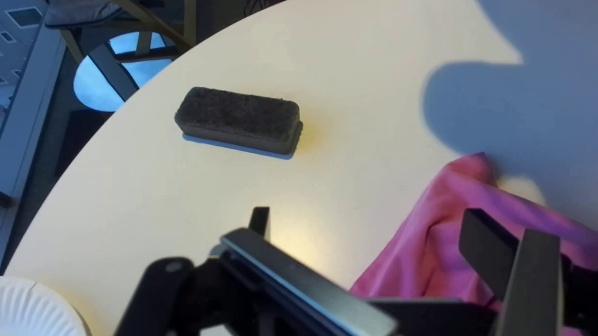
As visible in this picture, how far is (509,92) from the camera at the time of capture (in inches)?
14.90

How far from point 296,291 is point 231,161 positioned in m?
0.295

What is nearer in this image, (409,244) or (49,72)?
(409,244)

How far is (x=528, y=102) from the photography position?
1.215 feet

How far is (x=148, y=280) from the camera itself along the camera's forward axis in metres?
0.095

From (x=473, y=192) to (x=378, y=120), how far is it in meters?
0.130

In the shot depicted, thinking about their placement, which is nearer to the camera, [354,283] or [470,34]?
[354,283]

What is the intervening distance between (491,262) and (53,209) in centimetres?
39.7

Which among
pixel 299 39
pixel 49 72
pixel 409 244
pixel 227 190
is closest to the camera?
pixel 409 244

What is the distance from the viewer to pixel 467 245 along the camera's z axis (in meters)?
0.155

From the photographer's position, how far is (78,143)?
5.587 ft

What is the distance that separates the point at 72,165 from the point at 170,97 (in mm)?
129

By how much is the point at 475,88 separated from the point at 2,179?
197.1 cm

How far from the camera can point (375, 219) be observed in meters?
0.324

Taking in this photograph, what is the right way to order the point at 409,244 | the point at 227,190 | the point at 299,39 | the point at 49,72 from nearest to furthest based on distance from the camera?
the point at 409,244, the point at 227,190, the point at 299,39, the point at 49,72

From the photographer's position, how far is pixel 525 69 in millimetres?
391

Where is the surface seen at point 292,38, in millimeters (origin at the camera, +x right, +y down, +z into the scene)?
(-9, -166, 455)

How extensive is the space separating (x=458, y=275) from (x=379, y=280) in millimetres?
55

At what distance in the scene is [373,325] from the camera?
7.2 cm

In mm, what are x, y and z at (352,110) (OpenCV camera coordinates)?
(59, -62, 388)

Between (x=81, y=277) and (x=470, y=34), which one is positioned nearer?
(x=81, y=277)

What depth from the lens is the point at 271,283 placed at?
90 mm

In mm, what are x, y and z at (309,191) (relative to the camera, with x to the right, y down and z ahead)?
(10, 23, 344)
